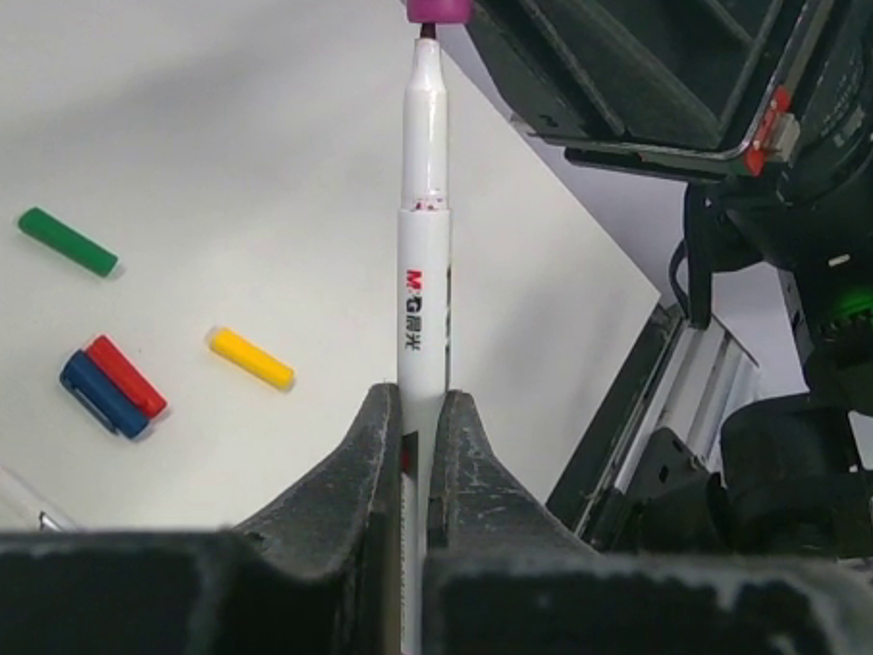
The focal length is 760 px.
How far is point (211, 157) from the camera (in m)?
0.418
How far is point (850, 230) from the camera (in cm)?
24.6
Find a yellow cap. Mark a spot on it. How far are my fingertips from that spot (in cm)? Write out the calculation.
Where the fingertips would meet: at (466, 416), depth: about 14.9 cm
Yellow cap: at (238, 349), depth: about 35.7 cm
Forward = object depth - fingertip depth = 35.7 - 14.9 = 20.8 cm
Right of the fingertips: about -10.6 cm
Down from the fingertips: about -0.5 cm
Distance = sqrt(forward^2 + right^2 + down^2) = sqrt(20.8^2 + (-10.6)^2 + (-0.5)^2) = 23.4 cm
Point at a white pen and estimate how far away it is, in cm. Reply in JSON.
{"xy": [426, 114], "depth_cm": 13.1}
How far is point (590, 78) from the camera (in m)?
0.152
